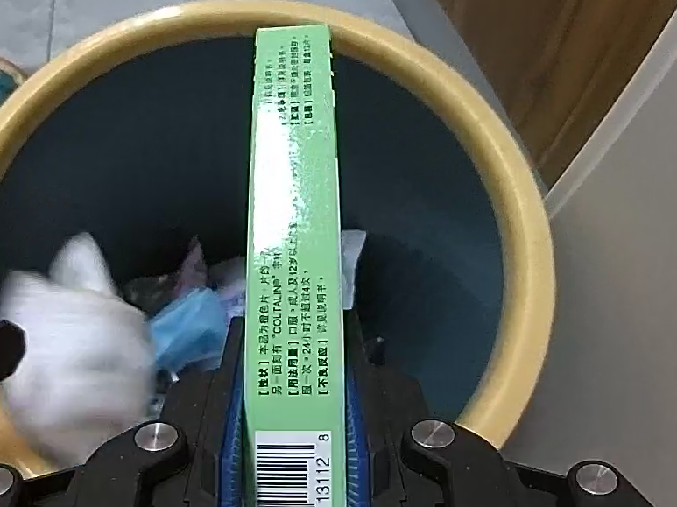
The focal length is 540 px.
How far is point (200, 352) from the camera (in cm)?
34.1
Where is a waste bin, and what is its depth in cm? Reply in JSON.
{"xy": [516, 183], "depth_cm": 21.7}
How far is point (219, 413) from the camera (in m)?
0.087
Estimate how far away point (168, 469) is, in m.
0.074
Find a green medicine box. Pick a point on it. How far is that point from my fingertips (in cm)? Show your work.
Where the fingertips would meet: at (302, 350), depth ≈ 12.9 cm
Green medicine box: at (296, 253), depth ≈ 10.5 cm
Forward = object depth - fingertip depth = 10.5 - 12.9 = -2.4 cm
Right of the fingertips ≈ -0.1 cm
Down from the fingertips ≈ -2.6 cm
Distance = √(forward² + right² + down²) = √((-2.4)² + (-0.1)² + (-2.6)²) = 3.5 cm
